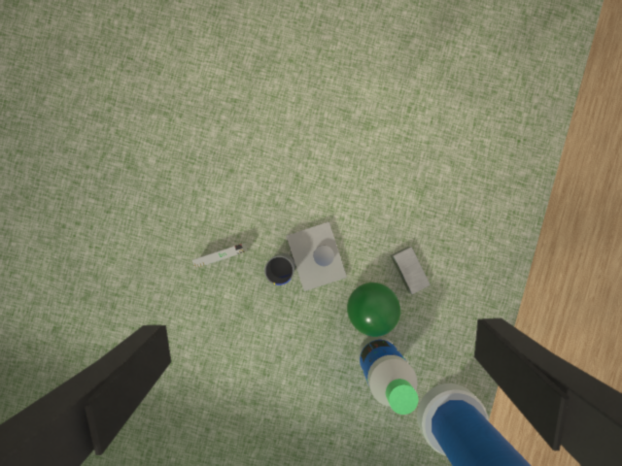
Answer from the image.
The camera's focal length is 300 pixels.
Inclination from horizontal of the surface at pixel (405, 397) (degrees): 0
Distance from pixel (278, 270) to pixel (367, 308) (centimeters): 13
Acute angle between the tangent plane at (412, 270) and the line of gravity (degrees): 90
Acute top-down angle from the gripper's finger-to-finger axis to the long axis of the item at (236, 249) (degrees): 17
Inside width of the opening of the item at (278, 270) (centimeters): 3
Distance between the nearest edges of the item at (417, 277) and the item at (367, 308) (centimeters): 3
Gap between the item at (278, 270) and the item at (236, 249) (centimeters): 3
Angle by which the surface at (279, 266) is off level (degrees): 0
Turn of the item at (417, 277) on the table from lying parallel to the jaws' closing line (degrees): 65
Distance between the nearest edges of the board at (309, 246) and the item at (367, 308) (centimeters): 2
